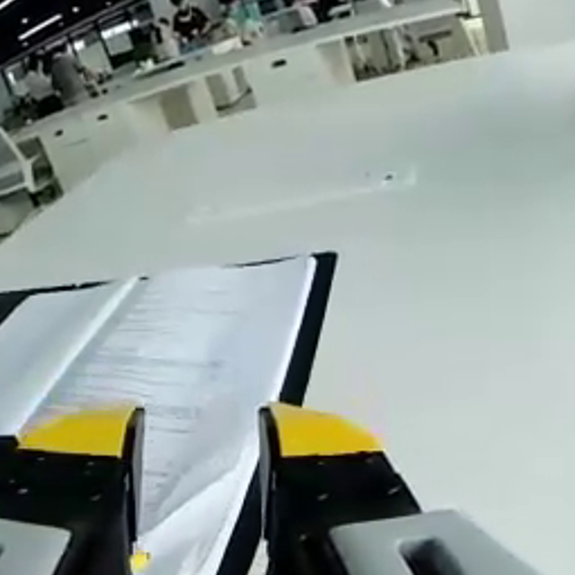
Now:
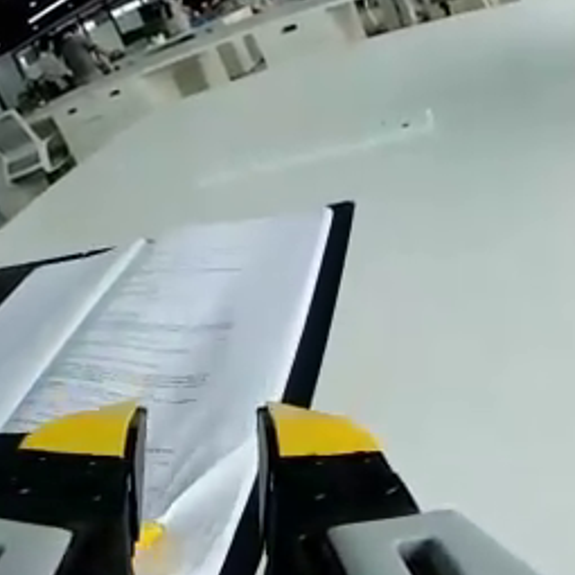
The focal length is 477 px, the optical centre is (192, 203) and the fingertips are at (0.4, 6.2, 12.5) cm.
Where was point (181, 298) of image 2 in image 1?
[174, 337]
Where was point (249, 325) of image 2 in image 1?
[238, 365]
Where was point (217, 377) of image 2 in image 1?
[209, 411]
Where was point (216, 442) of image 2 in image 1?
[209, 466]
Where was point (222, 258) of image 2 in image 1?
[213, 300]
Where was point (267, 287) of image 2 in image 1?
[254, 330]
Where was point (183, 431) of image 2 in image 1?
[177, 457]
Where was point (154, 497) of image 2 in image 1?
[150, 510]
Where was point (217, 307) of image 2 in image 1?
[208, 347]
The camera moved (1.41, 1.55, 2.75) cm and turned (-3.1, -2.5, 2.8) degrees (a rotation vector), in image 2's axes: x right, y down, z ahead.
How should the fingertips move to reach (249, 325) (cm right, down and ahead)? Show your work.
In image 1: (238, 365)
Lens distortion: too large to triangulate
Depth ≈ 28.3 cm
Right of the camera ≈ 3.5 cm
Down from the camera ≈ 7.4 cm
Offset = (right, down, depth) - fingertips = (3.5, 7.4, 28.3) - (0.4, 6.2, 12.5) = (3.1, 1.2, 15.8) cm
Between the fingers? no
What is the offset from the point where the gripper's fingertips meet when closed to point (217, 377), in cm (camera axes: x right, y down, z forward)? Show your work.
In image 1: (209, 411)
Lens distortion: significant, but it mostly cancels in the depth
Without the rotation = (209, 411) rotated by (3.1, 2.5, -2.8) degrees = (239, 380)
Parallax in x = 239 - 217 = 22 px
Pixels from centre = 239 - 192 = 47 px
Depth = (focal length × move right - pixels from centre × move ahead) / parallax = (477 × 1.41 - 47 × 2.75) / 22 = (672.57 - 129.25) / 22 = 543.32 / 22 = 24.7 cm
Right of the camera ≈ 1.4 cm
Down from the camera ≈ 9.4 cm
Offset = (right, down, depth) - fingertips = (1.4, 9.4, 24.7) - (0.4, 6.2, 12.5) = (1.0, 3.2, 12.2) cm
Between the fingers? no
